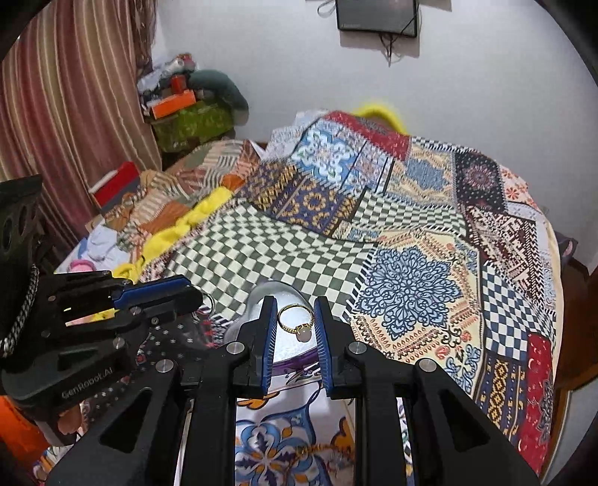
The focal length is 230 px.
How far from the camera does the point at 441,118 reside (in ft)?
2.834

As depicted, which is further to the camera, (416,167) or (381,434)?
(416,167)

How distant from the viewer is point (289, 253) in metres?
0.318

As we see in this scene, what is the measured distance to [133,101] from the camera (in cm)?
110.5

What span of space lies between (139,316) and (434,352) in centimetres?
23.4

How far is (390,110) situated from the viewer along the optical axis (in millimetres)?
994

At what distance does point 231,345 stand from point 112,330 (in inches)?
2.73

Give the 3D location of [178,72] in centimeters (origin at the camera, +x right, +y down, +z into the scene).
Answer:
(-69.4, -107.8, 99.6)

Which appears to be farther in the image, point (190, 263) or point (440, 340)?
point (190, 263)

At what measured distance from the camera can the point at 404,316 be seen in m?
0.220

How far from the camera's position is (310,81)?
1076 mm

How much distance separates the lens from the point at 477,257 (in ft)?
0.872

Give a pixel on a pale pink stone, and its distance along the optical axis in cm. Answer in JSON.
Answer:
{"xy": [304, 333], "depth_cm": 21.0}

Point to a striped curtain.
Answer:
(67,111)

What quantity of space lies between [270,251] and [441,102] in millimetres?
1175

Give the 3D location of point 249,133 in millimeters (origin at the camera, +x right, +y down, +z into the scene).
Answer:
(-310, -841, 1541)

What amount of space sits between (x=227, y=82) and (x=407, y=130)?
43.89 inches

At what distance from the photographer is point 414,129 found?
0.995m

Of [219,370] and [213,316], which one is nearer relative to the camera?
[219,370]
